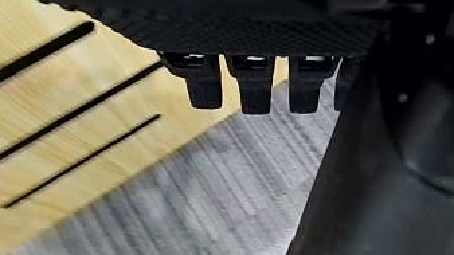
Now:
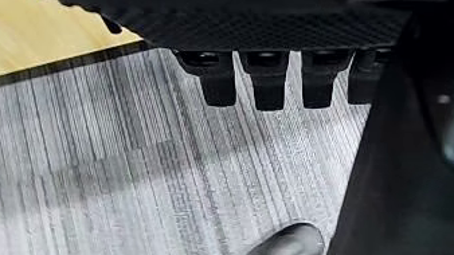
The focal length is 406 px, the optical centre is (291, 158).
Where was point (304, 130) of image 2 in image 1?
hidden
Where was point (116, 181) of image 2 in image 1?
[277, 233]
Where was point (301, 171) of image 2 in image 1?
hidden
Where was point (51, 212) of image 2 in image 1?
out of view
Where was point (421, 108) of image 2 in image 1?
on the gripper
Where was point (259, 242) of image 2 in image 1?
hidden
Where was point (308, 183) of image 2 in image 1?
out of view
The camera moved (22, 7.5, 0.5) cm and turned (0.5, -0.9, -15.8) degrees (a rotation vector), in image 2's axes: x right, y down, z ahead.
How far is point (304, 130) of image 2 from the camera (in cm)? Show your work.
In image 1: hidden, so can't triangulate
Depth ≈ 65.1 cm
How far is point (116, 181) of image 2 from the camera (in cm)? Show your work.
In image 1: (277, 233)
Lens distortion: small
Corrected for the turn = (277, 233) rotated by (-0.5, 0.9, 15.8) degrees = (263, 231)
Shift in x = 263 - 116 = 147 px
Pixels from centre = 263 - 291 = -28 px
Depth = (focal length × move right - pixels from centre × move ahead) / shift = (406 × 22 - (-28) × 0.5) / 147 = (8932 - (-14)) / 147 = 8946 / 147 = 60.9 cm
